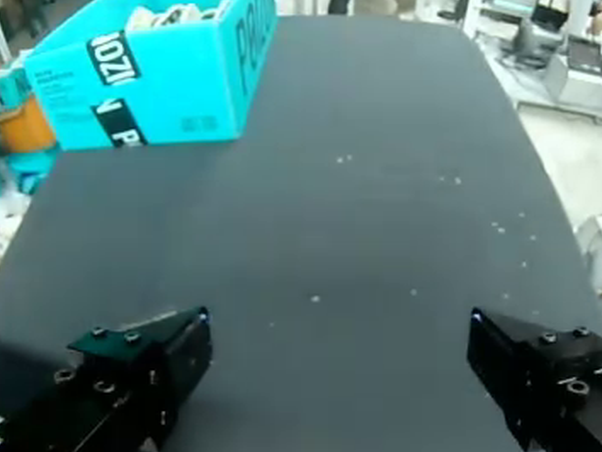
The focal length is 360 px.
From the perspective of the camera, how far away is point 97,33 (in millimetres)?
464

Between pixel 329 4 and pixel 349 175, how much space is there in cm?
117.1

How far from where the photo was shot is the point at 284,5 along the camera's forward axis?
3.968 ft

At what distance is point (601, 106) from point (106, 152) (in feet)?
7.499

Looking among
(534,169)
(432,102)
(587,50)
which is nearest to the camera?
(534,169)

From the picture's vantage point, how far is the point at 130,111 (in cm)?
38.9

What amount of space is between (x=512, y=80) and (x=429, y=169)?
5.844ft

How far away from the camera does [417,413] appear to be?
0.781 ft

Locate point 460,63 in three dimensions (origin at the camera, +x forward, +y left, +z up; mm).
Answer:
(538, -275, 282)

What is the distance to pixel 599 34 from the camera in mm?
1494

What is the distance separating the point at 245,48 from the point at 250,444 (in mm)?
432

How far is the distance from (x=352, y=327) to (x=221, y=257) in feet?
0.446

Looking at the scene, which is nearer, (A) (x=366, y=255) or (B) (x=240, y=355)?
(B) (x=240, y=355)

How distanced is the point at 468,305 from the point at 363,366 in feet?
0.353

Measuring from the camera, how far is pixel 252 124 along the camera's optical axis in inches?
17.61

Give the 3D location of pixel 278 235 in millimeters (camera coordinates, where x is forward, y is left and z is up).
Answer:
(345, 22, -9)

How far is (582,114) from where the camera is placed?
1541mm

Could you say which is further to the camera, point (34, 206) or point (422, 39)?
point (422, 39)

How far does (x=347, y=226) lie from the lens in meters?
0.346

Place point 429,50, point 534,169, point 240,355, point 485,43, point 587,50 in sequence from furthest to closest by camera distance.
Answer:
1. point 485,43
2. point 587,50
3. point 429,50
4. point 534,169
5. point 240,355

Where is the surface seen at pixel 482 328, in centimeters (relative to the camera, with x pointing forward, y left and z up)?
(9.3, -5.2, -3.1)

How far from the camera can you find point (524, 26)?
68.14 inches

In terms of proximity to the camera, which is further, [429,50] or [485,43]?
[485,43]
